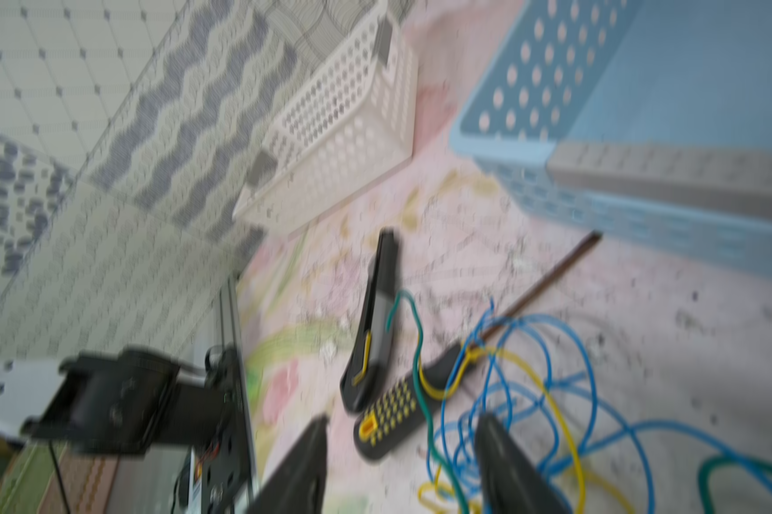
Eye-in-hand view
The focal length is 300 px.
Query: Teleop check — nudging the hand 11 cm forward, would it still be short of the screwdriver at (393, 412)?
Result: nope
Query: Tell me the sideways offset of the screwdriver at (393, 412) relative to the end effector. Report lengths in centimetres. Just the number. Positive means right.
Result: -0.5
